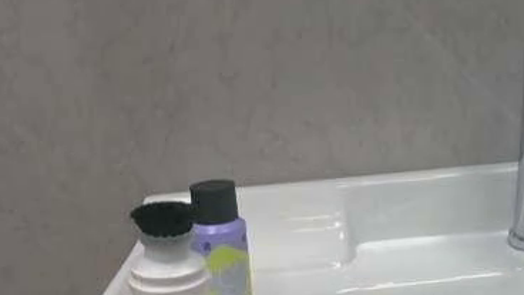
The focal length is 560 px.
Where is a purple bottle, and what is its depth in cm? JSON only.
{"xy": [222, 264], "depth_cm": 41.1}
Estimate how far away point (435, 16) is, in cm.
57.0
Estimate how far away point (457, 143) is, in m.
0.601
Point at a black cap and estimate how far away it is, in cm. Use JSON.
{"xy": [163, 220], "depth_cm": 26.5}
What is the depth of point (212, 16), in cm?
58.0
